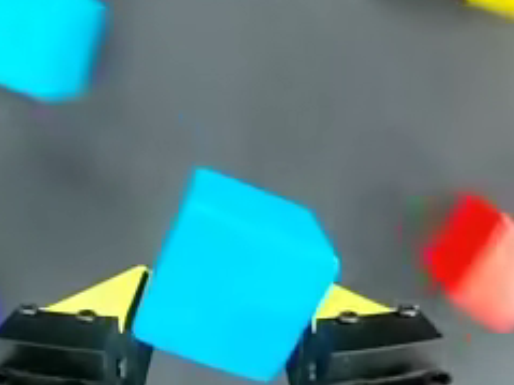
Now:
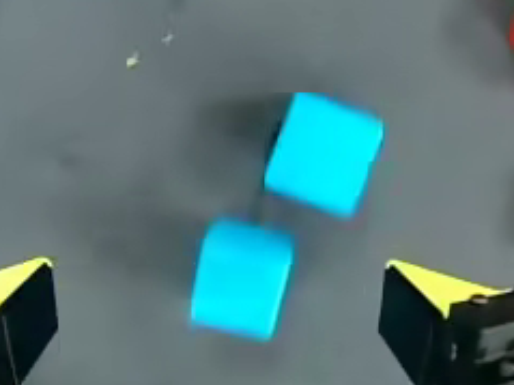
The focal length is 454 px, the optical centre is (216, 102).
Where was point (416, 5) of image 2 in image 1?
out of view
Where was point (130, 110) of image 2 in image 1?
out of view
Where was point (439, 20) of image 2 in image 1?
out of view
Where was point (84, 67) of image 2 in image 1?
out of view
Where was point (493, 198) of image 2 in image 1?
out of view
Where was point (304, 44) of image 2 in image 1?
out of view
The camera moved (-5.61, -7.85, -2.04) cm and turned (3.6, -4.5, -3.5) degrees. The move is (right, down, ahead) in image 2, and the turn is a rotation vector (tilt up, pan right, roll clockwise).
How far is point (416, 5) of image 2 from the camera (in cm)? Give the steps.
Match in image 1: out of view, so can't triangulate
Estimated depth: about 15.9 cm
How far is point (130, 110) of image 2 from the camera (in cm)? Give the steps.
Match in image 1: out of view, so can't triangulate
Estimated depth: about 17.6 cm
